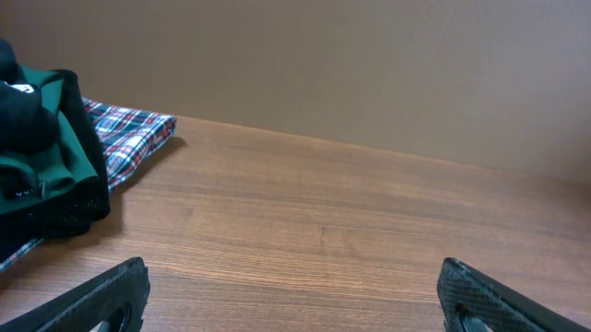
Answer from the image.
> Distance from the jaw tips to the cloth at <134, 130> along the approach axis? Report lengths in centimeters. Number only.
34.0
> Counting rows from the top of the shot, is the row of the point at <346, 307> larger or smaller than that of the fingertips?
larger
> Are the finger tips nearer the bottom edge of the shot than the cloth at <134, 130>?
yes
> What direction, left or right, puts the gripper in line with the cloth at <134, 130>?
left
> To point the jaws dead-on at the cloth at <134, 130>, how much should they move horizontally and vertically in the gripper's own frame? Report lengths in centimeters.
23.5 to the left, 7.1 down
